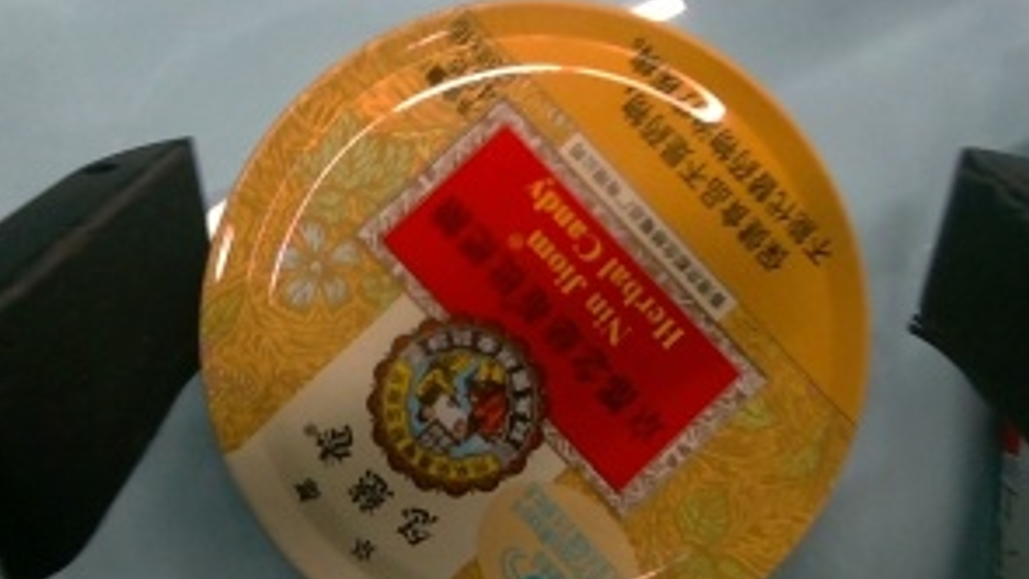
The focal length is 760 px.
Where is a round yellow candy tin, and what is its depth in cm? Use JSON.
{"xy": [538, 305], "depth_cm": 7.9}
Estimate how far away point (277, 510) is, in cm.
7.7
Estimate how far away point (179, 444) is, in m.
0.10
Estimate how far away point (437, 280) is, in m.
0.08
